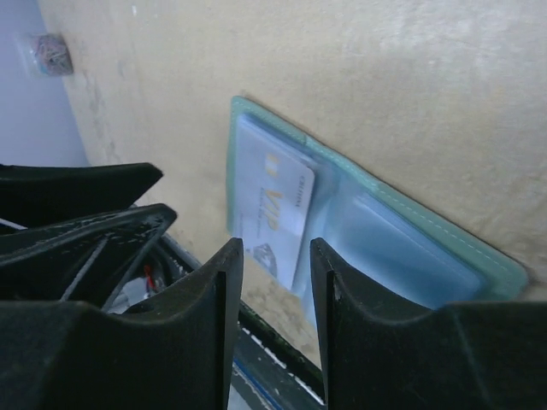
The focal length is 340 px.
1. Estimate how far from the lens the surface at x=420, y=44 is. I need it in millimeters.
I'd estimate 107mm.
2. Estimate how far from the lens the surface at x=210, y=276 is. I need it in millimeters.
I'd estimate 98mm.
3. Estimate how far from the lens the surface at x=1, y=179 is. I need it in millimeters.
I'd estimate 172mm.
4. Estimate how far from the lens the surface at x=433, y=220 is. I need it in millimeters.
I'd estimate 120mm.
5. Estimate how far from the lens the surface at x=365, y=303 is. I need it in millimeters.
I'd estimate 77mm.
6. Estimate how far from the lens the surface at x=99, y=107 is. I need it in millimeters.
I'd estimate 443mm.
